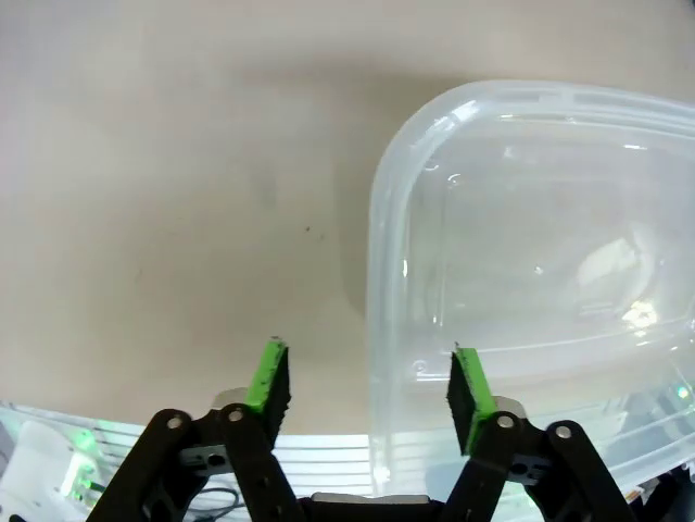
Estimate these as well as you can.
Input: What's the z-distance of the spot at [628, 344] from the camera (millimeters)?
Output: ~246 millimeters
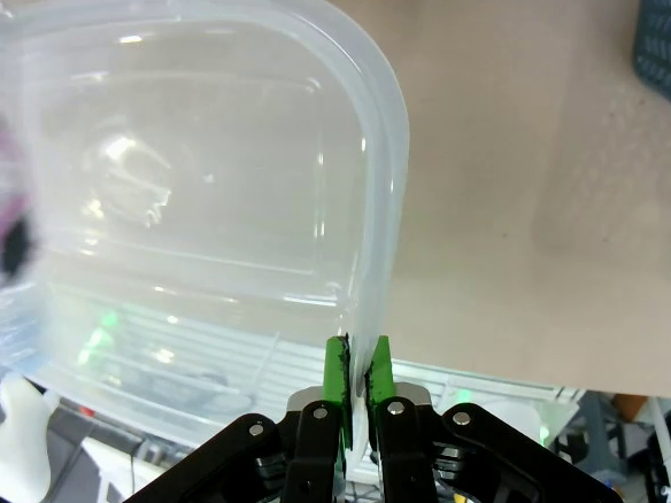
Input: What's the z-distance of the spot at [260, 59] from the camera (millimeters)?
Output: ~214 millimeters
